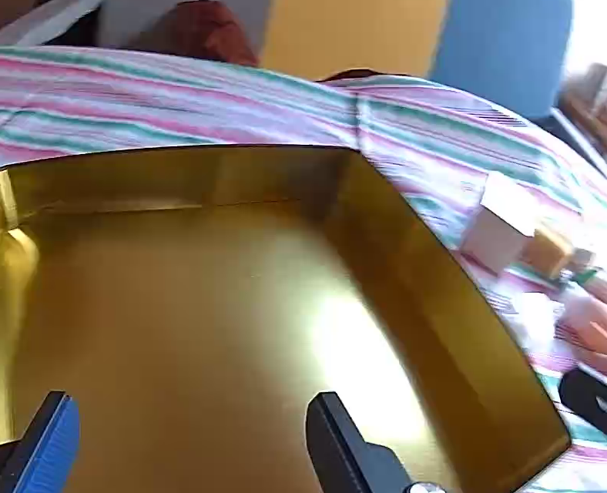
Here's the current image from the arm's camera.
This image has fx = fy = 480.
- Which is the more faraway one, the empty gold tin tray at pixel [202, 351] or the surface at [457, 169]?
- The surface at [457, 169].
